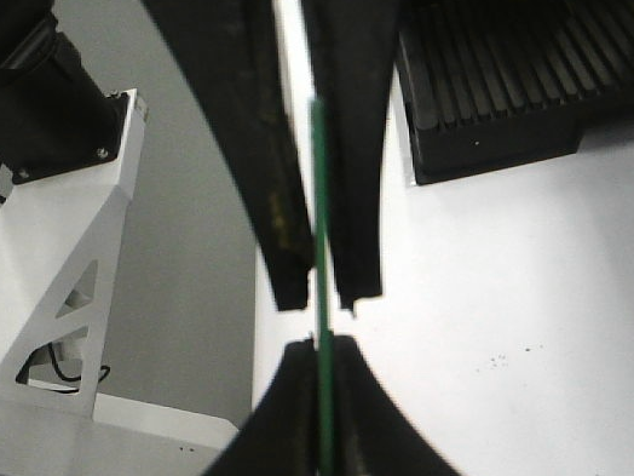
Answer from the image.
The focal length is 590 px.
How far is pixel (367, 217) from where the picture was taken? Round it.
Around 10cm.

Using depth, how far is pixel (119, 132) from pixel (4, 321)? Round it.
The distance is about 17cm.

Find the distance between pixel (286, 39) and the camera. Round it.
Around 49cm.

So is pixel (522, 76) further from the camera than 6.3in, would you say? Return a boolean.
true

